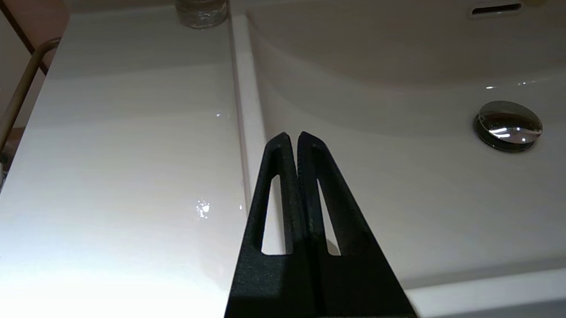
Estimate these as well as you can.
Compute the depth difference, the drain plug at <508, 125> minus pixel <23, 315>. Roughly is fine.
Approximately 7 inches.
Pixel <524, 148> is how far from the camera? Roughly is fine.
It's 16 inches away.
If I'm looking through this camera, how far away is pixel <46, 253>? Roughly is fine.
Close to 11 inches.
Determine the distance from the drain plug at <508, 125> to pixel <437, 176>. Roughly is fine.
Roughly 4 inches in a straight line.
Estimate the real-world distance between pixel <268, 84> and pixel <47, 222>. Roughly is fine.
Around 9 inches.
